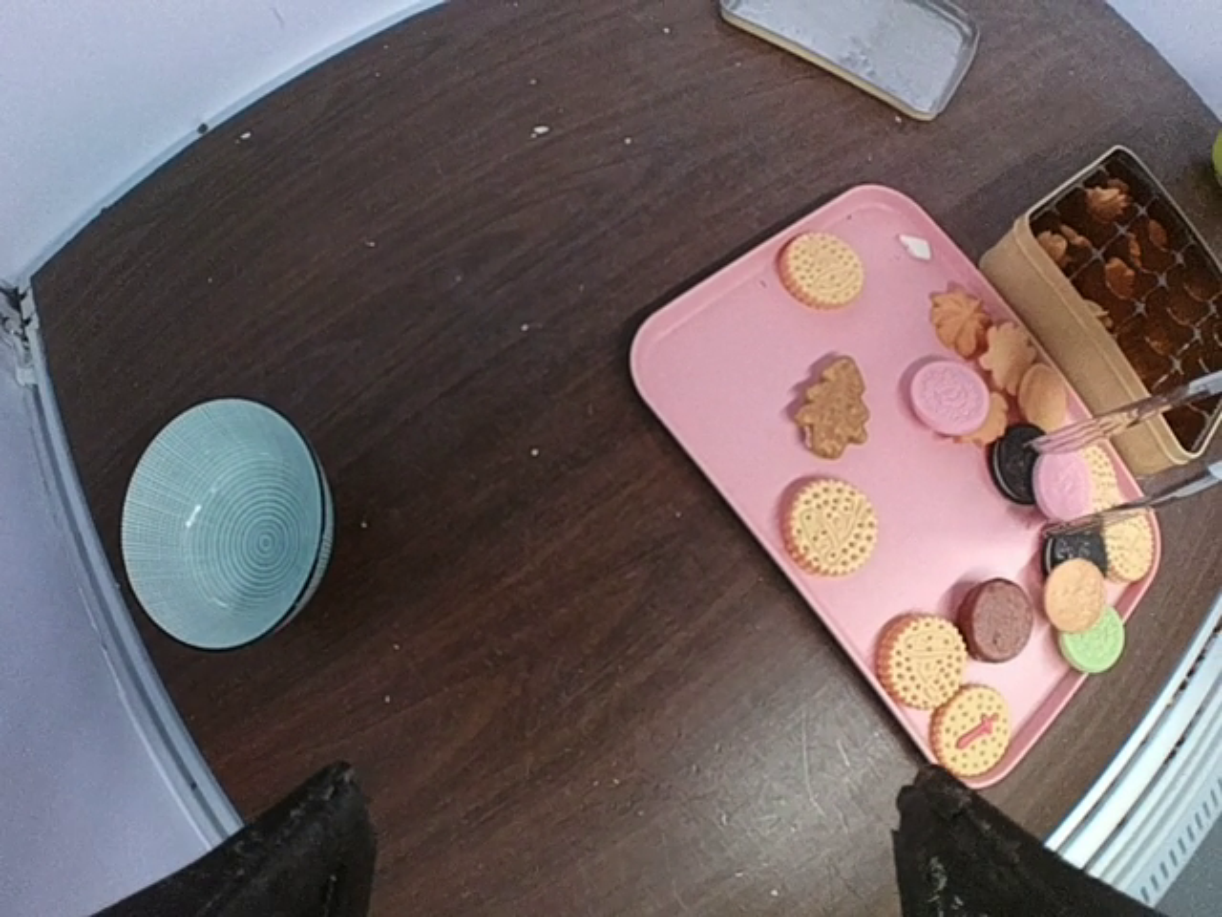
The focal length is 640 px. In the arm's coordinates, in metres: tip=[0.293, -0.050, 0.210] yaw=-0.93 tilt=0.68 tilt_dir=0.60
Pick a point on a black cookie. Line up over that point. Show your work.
Black cookie: pixel (1012, 463)
Where the gripper would land: (618, 702)
Offset right in the picture ≈ 0.216 m
Offset up in the picture ≈ 0.118 m
Picture right, in the arm's axes = (cos(yaw), sin(yaw)) = (cos(-0.93), sin(-0.93)) = (0.598, -0.802)
Picture up, in the arm's axes = (-sin(yaw), cos(yaw)) = (0.802, 0.598)
Move = offset right * picture right + offset up * picture up = 0.216 * (0.598, -0.802) + 0.118 * (0.802, 0.598) = (0.224, -0.103) m
Goal = tip + move = (0.293, -0.050) + (0.224, -0.103) = (0.517, -0.153) m
Distance to move = sqrt(0.224^2 + (-0.103)^2) = 0.247 m
Lined up to begin with (within 0.02 m)? 0.247 >= 0.02, so no
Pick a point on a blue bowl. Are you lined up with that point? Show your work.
Blue bowl: pixel (226, 507)
Where the gripper would land: (618, 702)
Offset right in the picture ≈ -0.191 m
Offset up in the picture ≈ 0.081 m
Picture right, in the arm's axes = (cos(yaw), sin(yaw)) = (cos(-0.93), sin(-0.93)) = (0.598, -0.802)
Picture up, in the arm's axes = (-sin(yaw), cos(yaw)) = (0.802, 0.598)
Move = offset right * picture right + offset up * picture up = -0.191 * (0.598, -0.802) + 0.081 * (0.802, 0.598) = (-0.049, 0.202) m
Goal = tip + move = (0.293, -0.050) + (-0.049, 0.202) = (0.244, 0.152) m
Distance to move = sqrt((-0.049)^2 + 0.202^2) = 0.208 m
Lined up (within 0.02 m)? 0.208 >= 0.02, so no
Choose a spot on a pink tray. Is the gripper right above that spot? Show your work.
Pink tray: pixel (728, 358)
Where the gripper would land: (618, 702)
Offset right in the picture ≈ 0.054 m
Offset up in the picture ≈ 0.172 m
Picture right, in the arm's axes = (cos(yaw), sin(yaw)) = (cos(-0.93), sin(-0.93)) = (0.598, -0.802)
Picture up, in the arm's axes = (-sin(yaw), cos(yaw)) = (0.802, 0.598)
Move = offset right * picture right + offset up * picture up = 0.054 * (0.598, -0.802) + 0.172 * (0.802, 0.598) = (0.170, 0.060) m
Goal = tip + move = (0.293, -0.050) + (0.170, 0.060) = (0.463, 0.010) m
Distance to move = sqrt(0.170^2 + 0.060^2) = 0.180 m
Lined up (within 0.02 m)? 0.180 >= 0.02, so no
